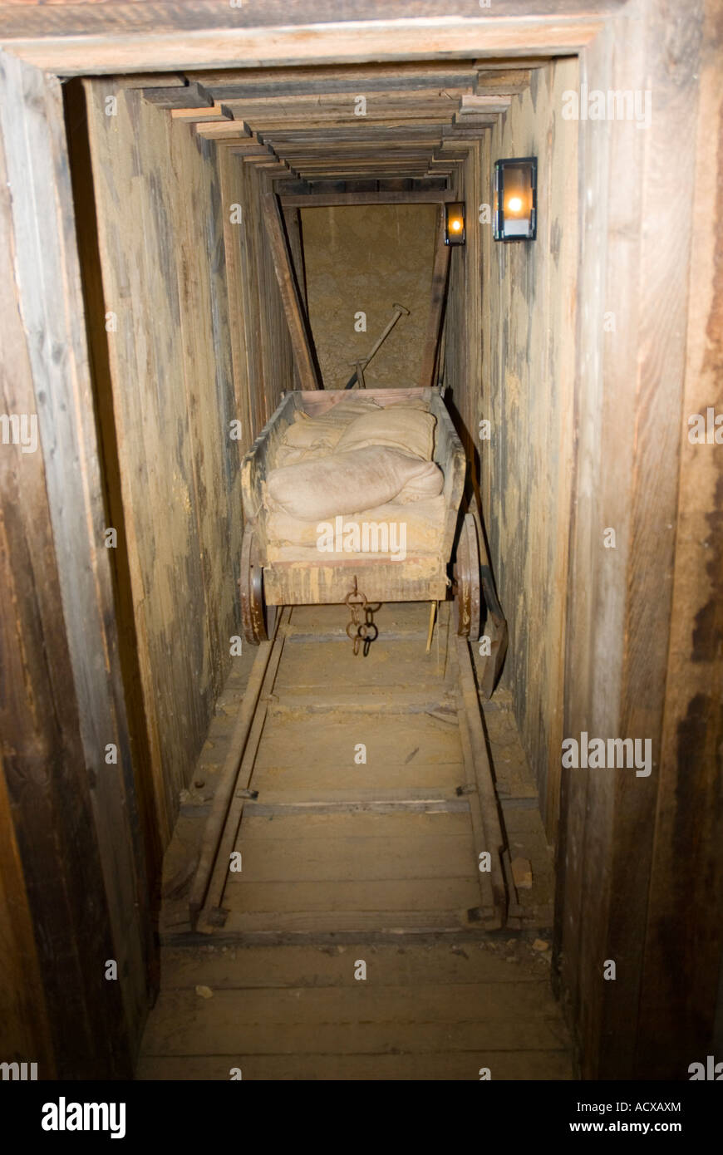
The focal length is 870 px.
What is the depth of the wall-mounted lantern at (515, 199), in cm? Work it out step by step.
Endpoints: (515, 158), (515, 241)
Physical span ≈ 39.2 cm
Apparent span = 241 − 158 = 83 px
Distance = focal length × physical span ÷ apparent span = 870 × 39.2 ÷ 83 = 410.9 cm
